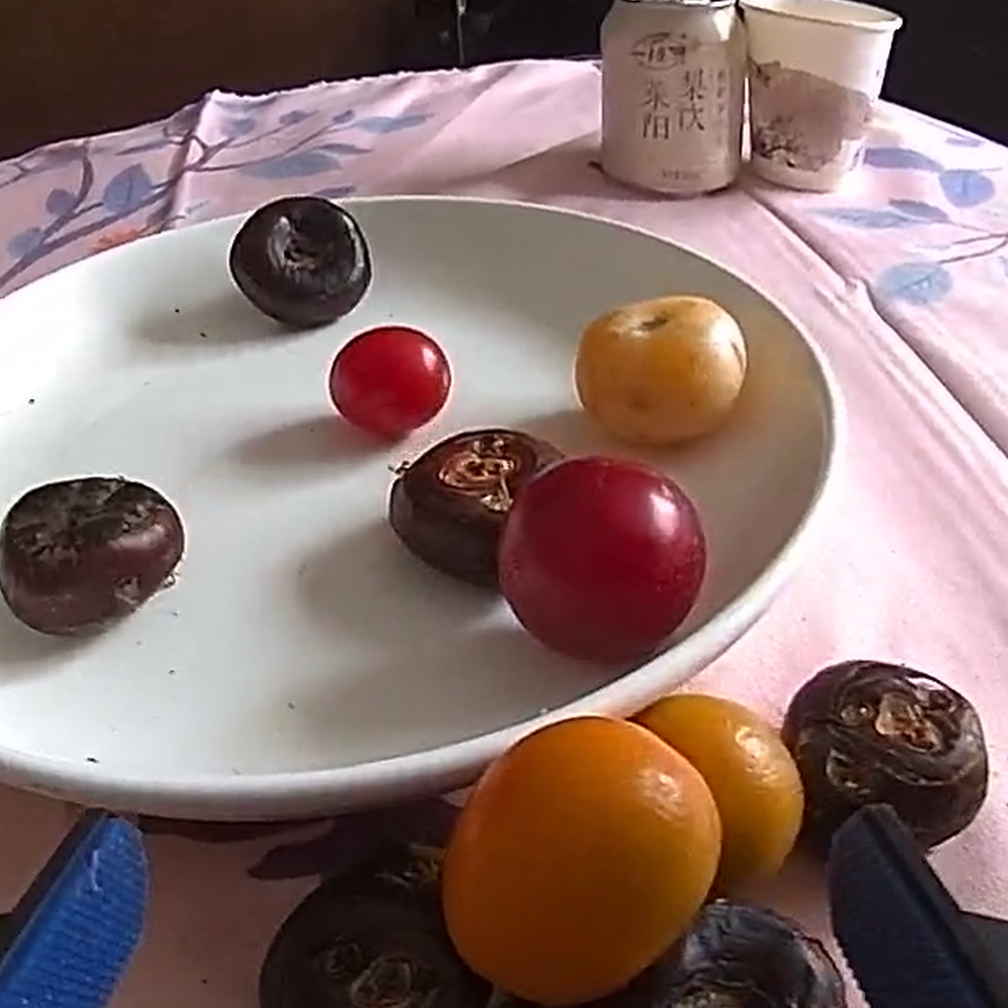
Q1. To place a cup beside the small red cherry tomato near 390,380 on the side away from the yellow-orange fruit near 663,367, should it go left or right of the small red cherry tomato near 390,380 in the image?
A1. left

Q2. Viewing this image upside down (turned, not mirrored), which side of the yellow-orange fruit near 663,367 is the small red cherry tomato near 390,380 on, left or right?
A2. right

Q3. Which side edge of the frame is the white plate near 322,534 farthest from: right or left?
A3. right

